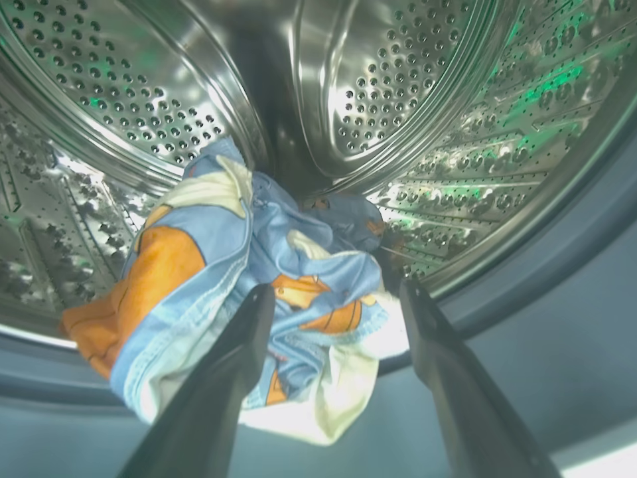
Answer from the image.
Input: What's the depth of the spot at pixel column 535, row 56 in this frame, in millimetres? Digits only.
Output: 272
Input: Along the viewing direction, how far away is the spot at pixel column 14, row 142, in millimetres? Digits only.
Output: 316
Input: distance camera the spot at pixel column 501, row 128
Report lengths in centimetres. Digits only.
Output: 29
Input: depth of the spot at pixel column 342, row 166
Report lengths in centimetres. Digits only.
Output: 42
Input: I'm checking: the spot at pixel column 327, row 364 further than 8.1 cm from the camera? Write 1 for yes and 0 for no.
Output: 1
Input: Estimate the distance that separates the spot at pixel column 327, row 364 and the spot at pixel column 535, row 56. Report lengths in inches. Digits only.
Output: 12
